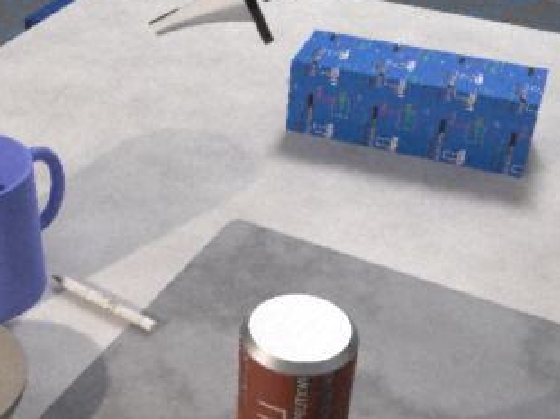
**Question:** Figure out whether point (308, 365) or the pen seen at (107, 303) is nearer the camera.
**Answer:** Point (308, 365)

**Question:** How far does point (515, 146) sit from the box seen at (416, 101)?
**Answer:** 88 millimeters

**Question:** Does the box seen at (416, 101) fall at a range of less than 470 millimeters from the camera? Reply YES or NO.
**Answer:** NO

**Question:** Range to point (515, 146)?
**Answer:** 780 millimeters

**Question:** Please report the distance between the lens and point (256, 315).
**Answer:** 421 millimeters

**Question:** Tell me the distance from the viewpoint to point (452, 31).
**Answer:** 1041 millimeters

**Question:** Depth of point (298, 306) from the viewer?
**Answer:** 428 millimeters

